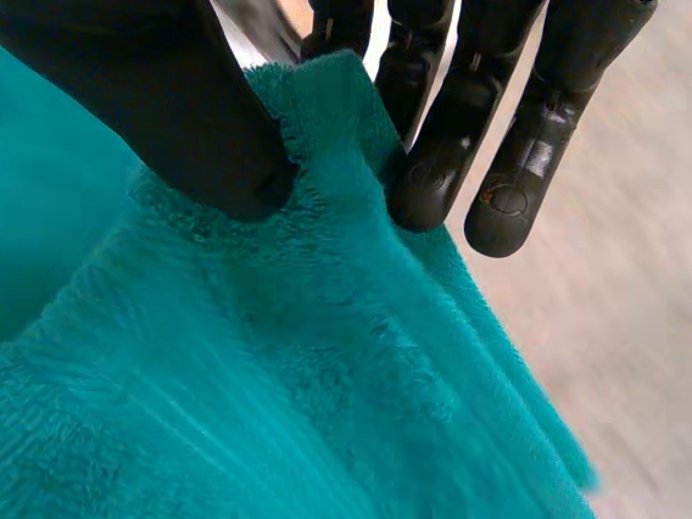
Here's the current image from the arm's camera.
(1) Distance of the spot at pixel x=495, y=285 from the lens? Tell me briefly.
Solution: 65.1 centimetres.
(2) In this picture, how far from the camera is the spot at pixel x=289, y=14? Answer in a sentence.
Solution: It's about 45.7 centimetres away.
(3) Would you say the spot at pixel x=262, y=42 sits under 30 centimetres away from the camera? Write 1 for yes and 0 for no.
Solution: 0
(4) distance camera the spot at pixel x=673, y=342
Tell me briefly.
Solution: 51.7 centimetres or so.
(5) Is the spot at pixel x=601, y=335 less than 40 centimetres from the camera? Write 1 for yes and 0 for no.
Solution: 0
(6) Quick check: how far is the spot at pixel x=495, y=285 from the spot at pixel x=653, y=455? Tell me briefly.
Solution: Estimated: 25.6 centimetres.
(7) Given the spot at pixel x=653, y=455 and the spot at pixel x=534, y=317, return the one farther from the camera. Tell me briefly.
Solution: Farther: the spot at pixel x=534, y=317
